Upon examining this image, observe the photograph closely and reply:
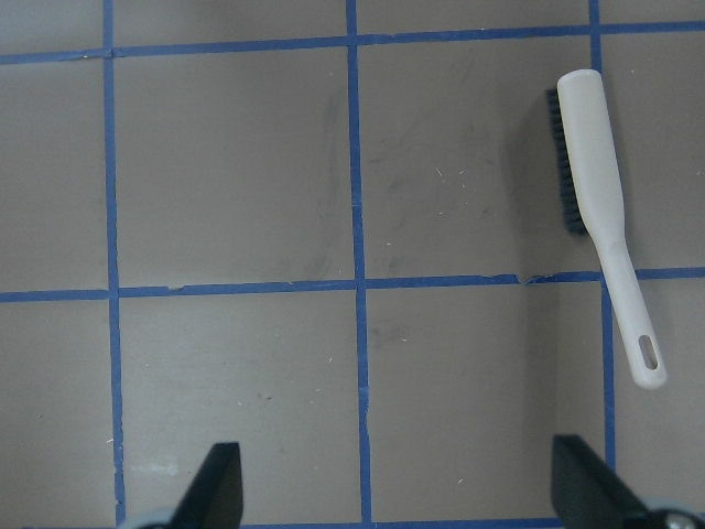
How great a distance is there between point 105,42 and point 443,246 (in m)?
0.39

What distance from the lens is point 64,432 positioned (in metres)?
0.51

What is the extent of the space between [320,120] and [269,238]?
125 millimetres

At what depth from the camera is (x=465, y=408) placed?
495 millimetres

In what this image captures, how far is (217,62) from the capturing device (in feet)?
1.64

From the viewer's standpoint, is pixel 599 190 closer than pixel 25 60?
Yes

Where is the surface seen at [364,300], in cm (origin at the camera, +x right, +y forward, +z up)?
(1.0, 49.8, -3.3)

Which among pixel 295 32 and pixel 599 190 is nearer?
pixel 599 190

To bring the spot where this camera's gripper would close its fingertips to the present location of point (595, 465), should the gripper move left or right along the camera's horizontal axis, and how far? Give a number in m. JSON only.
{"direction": "right", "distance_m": 0.047}

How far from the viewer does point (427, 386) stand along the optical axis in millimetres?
496

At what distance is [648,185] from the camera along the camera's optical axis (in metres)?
0.49

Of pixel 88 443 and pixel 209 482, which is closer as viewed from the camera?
pixel 209 482

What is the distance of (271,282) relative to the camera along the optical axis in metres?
0.50

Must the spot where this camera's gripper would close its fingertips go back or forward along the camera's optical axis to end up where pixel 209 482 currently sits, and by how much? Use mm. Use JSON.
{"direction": "back", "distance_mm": 38}

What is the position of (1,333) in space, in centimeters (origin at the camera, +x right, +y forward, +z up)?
(-35.2, 50.8, -6.7)

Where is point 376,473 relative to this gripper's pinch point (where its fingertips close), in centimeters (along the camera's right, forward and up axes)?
(0.9, 33.7, -14.3)

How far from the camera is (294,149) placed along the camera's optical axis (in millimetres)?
499

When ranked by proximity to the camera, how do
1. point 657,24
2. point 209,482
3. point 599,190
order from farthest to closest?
point 657,24 > point 599,190 > point 209,482

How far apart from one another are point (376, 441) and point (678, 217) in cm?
36.2

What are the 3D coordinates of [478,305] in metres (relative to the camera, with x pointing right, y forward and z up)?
(0.120, 0.494, -0.038)

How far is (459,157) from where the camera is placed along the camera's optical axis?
494 millimetres

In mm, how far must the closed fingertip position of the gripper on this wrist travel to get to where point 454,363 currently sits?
347

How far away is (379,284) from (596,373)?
22.5 cm

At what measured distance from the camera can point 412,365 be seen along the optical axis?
19.53 inches

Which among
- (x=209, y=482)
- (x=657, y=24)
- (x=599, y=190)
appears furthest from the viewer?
(x=657, y=24)

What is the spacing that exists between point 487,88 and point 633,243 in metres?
0.20

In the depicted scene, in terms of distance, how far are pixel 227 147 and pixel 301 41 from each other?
126 mm
